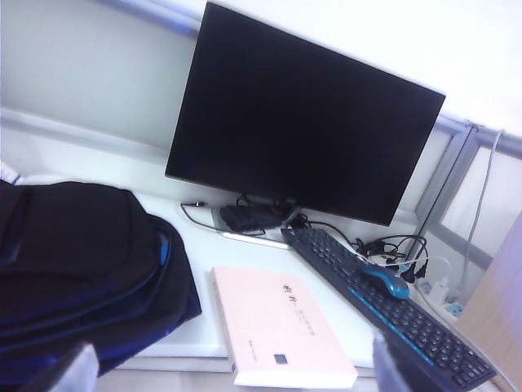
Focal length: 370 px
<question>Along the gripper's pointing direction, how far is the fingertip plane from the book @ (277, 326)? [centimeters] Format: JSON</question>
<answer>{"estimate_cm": 29.0}</answer>
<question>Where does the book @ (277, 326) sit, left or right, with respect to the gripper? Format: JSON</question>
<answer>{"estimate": "right"}</answer>
